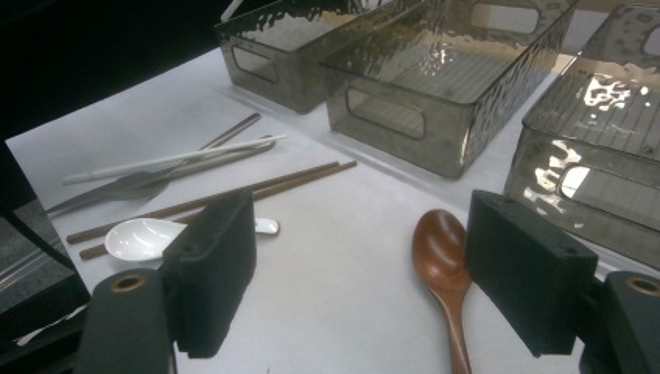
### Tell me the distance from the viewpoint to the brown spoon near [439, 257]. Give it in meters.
0.227 m

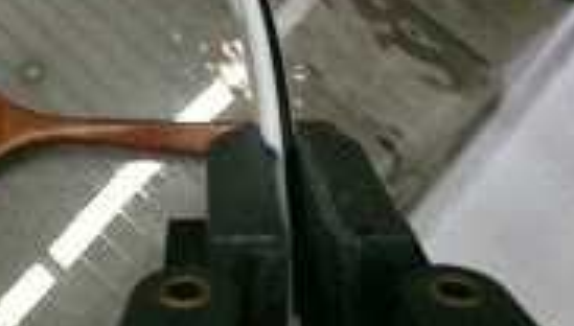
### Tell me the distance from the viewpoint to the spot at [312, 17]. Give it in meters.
0.279 m

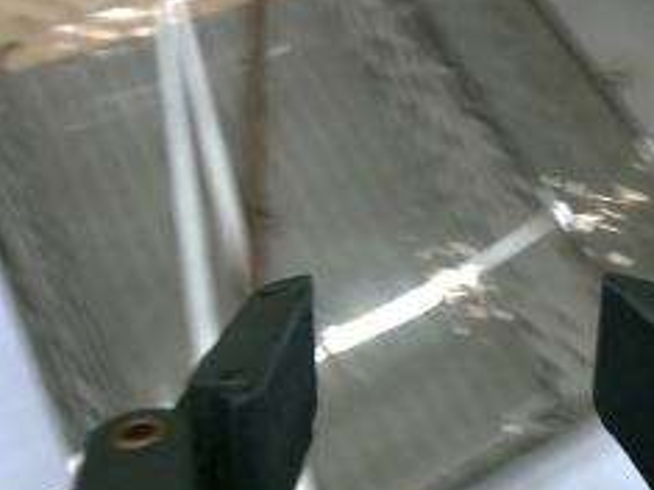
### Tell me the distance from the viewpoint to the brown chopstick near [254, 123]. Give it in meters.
0.281 m

